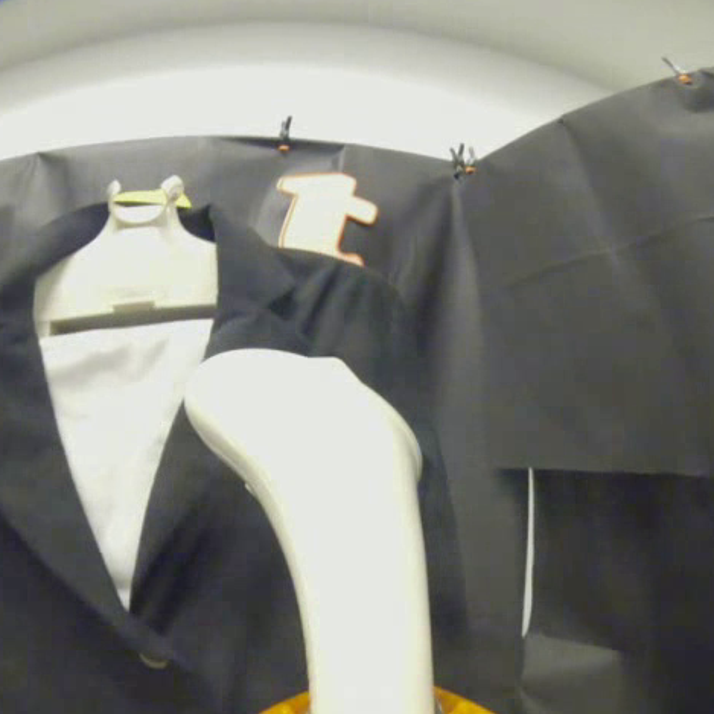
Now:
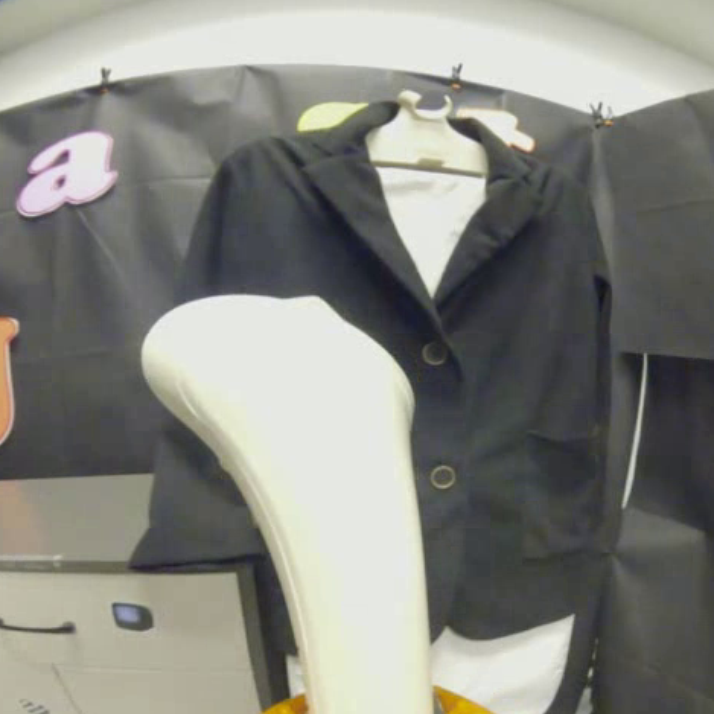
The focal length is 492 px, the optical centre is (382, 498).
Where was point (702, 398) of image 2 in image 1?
[602, 513]
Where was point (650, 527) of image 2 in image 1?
[558, 652]
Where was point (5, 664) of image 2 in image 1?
out of view
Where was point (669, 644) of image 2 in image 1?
out of view
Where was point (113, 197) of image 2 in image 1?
out of view
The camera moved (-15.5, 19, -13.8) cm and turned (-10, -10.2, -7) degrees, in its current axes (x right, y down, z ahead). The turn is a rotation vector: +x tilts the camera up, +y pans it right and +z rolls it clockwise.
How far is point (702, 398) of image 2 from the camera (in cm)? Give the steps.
In image 1: (602, 513)
Lens distortion: too large to triangulate
Depth ≈ 84.1 cm
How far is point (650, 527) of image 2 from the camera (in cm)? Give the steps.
In image 1: (558, 652)
Lens distortion: too large to triangulate
Depth ≈ 104.5 cm
